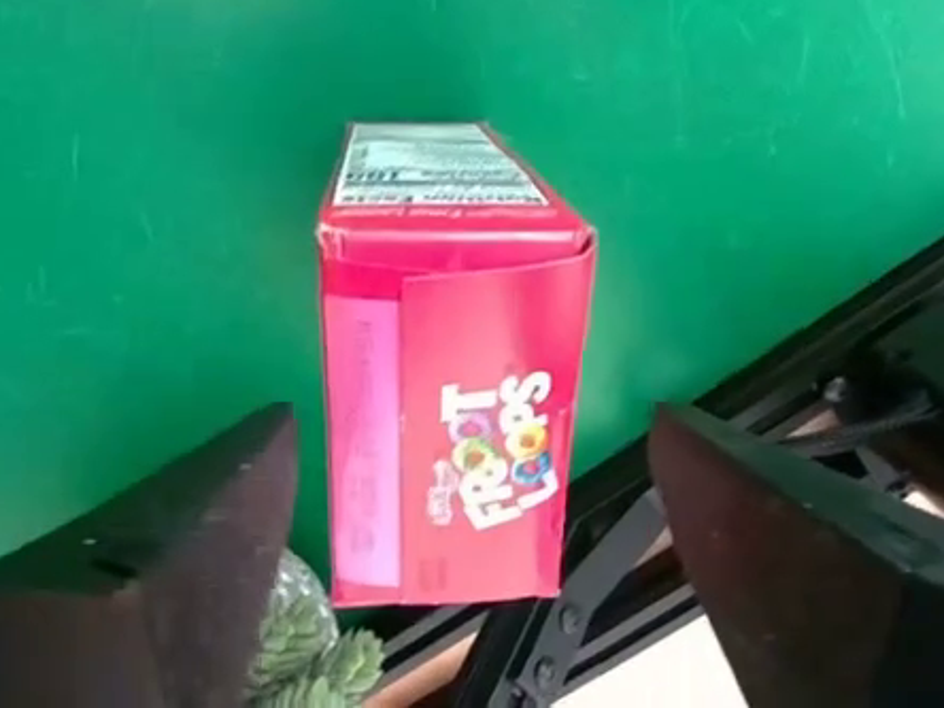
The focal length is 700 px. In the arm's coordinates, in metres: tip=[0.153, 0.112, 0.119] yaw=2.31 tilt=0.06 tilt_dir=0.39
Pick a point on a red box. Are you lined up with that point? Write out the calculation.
Red box: pixel (456, 241)
Spot straight below the gripper: (493, 436)
Error right in the image ≈ -0.006 m
Error up in the image ≈ 0.032 m
Image right, in the arm's axes = (cos(yaw), sin(yaw)) = (cos(2.31), sin(2.31)) = (-0.674, 0.739)
Image up, in the arm's axes = (-sin(yaw), cos(yaw)) = (-0.739, -0.674)
Move = error right × image right + error up × image up = -0.006 × (-0.674, 0.739) + 0.032 × (-0.739, -0.674) = (-0.020, -0.026) m
Target = tip + move = (0.153, 0.112) + (-0.020, -0.026) = (0.133, 0.086) m
Length of the move = √((-0.020)² + (-0.026)²) = 0.033 m
Lined up (within 0.02 m)? 0.033 ≥ 0.02, so no
